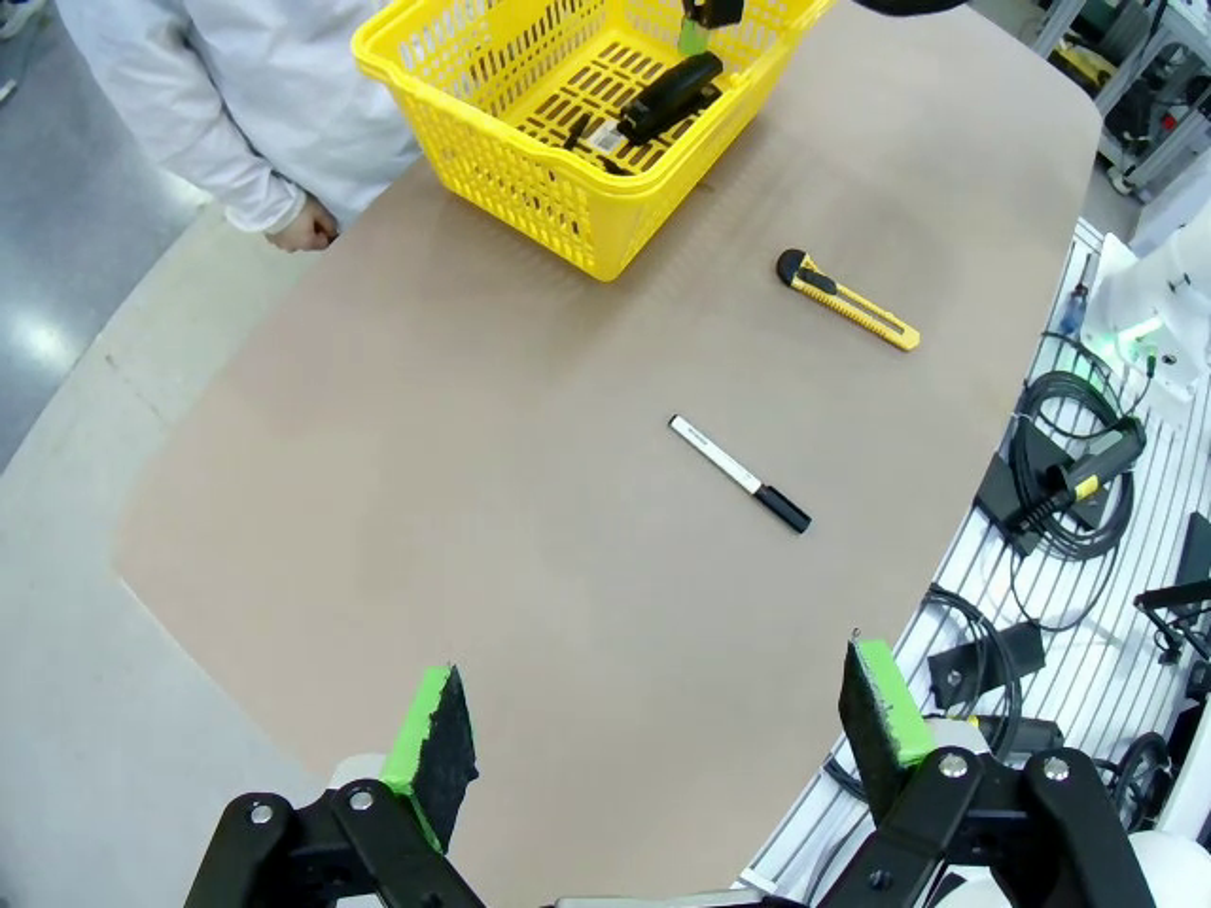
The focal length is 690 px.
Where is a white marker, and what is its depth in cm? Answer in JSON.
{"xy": [678, 424], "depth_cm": 53.7}
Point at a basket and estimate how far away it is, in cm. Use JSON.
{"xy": [494, 80], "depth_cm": 55.0}
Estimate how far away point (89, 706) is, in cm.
120.7
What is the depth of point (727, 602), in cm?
50.9
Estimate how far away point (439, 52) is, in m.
0.472
